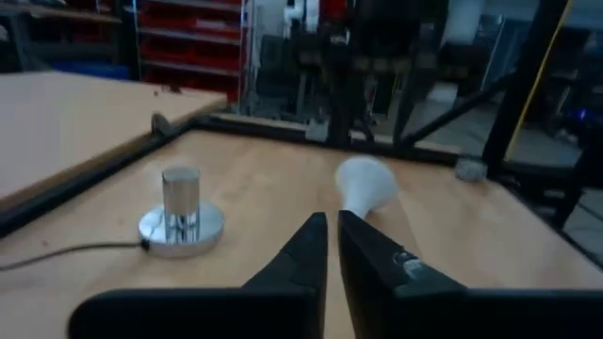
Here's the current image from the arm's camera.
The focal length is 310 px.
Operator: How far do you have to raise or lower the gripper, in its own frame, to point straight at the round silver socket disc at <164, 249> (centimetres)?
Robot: Down by 13.5cm.
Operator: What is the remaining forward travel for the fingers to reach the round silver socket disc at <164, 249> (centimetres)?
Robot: Approx. 18.5cm.
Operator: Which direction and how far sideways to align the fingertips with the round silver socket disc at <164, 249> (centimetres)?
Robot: Left by 16.3cm.
